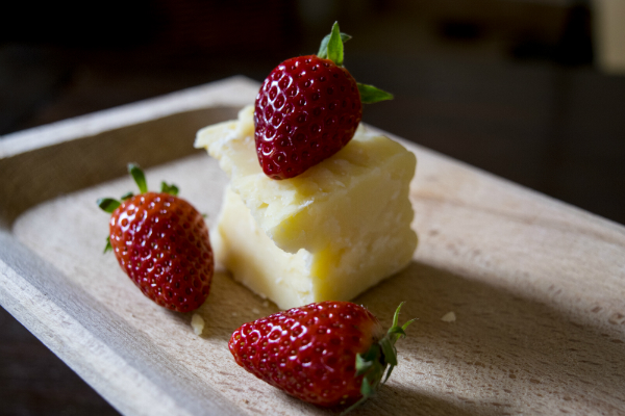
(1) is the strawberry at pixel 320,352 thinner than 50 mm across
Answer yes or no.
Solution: Yes
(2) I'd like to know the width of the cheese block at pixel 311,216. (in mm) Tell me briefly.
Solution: Around 49 mm across.
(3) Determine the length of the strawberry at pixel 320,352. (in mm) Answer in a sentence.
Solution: I'd say 37 mm.
